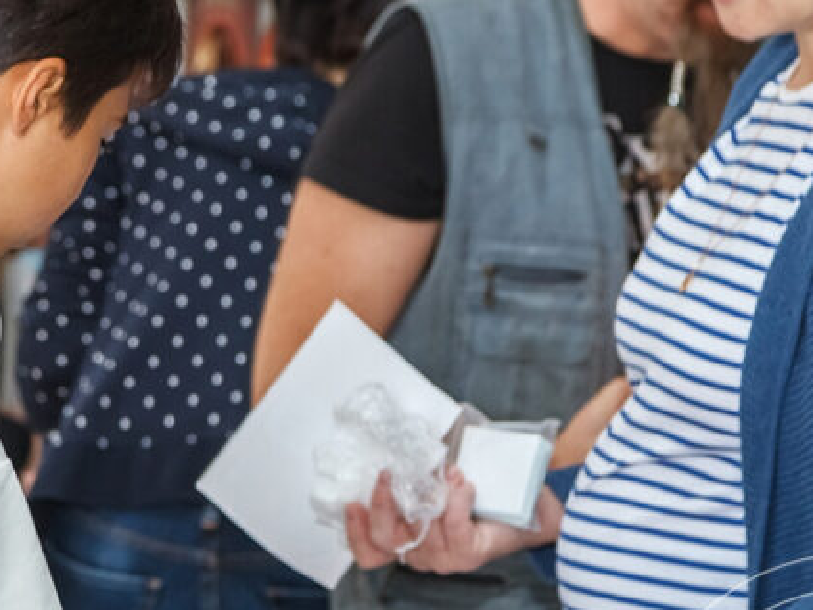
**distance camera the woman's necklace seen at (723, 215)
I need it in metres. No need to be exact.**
roughly 2.7 m

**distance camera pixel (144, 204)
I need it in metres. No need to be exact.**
roughly 3.6 m

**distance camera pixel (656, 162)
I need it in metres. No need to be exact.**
roughly 3.1 m

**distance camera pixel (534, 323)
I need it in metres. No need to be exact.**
roughly 3.1 m

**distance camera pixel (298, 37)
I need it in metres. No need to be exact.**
roughly 3.6 m

